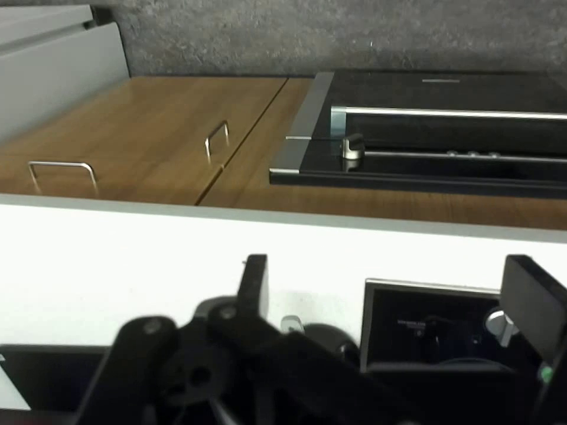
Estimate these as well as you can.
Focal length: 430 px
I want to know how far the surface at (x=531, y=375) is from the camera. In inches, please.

21.0in

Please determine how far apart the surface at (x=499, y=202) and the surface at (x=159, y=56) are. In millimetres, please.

1221mm

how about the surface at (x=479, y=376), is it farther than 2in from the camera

yep

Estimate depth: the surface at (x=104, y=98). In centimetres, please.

114.0cm

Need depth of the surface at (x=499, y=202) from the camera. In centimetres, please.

56.5cm

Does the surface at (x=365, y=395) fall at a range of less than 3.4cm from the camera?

nope

